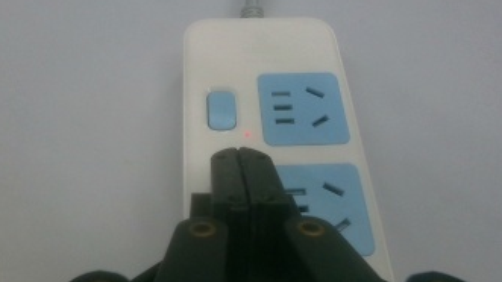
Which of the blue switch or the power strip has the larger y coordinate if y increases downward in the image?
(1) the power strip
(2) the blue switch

(2)

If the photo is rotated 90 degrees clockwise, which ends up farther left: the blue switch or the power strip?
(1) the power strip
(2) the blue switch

(2)

